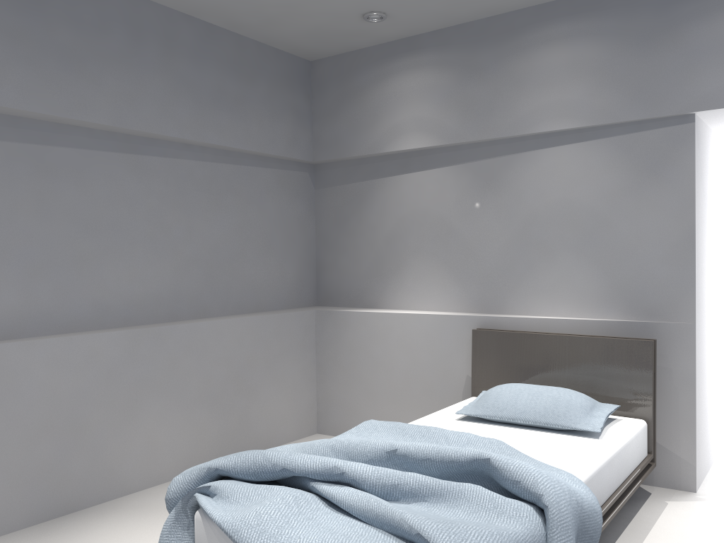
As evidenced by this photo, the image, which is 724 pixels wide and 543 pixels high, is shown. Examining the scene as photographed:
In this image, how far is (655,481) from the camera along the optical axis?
11.2ft

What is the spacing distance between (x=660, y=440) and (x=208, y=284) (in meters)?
2.81

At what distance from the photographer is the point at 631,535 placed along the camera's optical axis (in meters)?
2.83

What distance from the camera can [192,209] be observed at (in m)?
3.94

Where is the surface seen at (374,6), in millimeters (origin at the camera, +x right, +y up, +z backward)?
(73, 1561, -3695)

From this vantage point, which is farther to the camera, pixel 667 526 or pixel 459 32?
pixel 459 32

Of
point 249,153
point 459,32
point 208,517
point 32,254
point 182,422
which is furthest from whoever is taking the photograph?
point 249,153

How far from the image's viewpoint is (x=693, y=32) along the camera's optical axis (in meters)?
3.24

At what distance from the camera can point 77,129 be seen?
334 cm

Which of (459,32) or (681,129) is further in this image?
(459,32)

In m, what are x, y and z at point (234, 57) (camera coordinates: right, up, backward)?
(-0.83, 1.39, -4.07)

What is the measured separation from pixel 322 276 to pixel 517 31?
221cm

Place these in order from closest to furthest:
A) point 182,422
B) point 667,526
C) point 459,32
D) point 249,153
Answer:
point 667,526
point 182,422
point 459,32
point 249,153

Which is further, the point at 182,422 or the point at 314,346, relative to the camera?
the point at 314,346

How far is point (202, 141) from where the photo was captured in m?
3.86

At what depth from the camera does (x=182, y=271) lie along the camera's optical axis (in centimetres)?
388

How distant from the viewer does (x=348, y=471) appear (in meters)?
2.10

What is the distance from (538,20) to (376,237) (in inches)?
69.1

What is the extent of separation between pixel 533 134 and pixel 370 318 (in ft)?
5.23

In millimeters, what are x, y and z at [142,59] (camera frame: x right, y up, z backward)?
(-1229, 1185, -3509)

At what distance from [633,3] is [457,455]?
267 cm

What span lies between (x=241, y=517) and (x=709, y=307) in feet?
9.88

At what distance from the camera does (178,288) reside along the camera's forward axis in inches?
152
